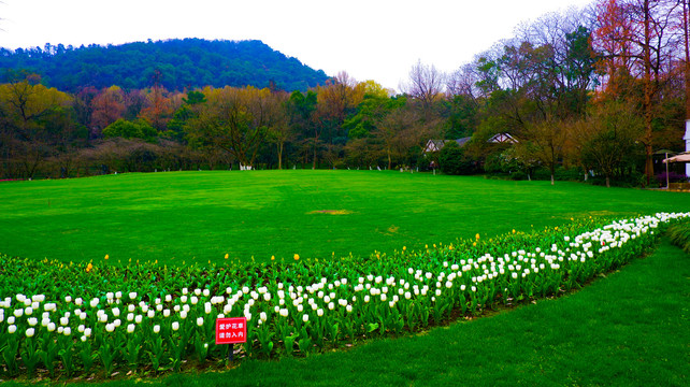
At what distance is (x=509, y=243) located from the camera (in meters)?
9.47

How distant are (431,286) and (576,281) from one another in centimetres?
271

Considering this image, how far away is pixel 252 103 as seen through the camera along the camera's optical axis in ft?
216

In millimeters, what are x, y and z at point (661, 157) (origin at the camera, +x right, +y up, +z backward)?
(29782, 3388, -38312)

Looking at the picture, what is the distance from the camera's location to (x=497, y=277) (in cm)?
677

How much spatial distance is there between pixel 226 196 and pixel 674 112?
3978 centimetres

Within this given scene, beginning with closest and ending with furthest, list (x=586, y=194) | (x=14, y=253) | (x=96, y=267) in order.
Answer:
(x=96, y=267)
(x=14, y=253)
(x=586, y=194)

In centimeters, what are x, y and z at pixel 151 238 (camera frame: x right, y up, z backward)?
(-580, -133, -1218)

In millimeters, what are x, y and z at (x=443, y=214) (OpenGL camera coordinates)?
(3819, -814, -15812)

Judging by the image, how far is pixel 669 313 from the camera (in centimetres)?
548

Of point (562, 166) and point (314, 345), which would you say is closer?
point (314, 345)

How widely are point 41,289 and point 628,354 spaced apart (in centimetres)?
868

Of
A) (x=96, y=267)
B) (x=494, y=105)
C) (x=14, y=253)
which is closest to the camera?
(x=96, y=267)

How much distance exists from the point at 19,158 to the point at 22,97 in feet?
60.4

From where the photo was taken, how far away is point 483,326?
210 inches

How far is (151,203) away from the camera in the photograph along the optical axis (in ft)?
69.4

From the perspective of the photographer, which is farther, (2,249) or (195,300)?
(2,249)

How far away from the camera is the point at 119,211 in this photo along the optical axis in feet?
60.0

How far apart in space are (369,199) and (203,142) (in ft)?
166

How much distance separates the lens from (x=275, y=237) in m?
12.1

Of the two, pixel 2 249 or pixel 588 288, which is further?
pixel 2 249

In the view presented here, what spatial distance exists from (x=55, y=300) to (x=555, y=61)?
57933 millimetres

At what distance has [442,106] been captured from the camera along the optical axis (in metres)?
78.0
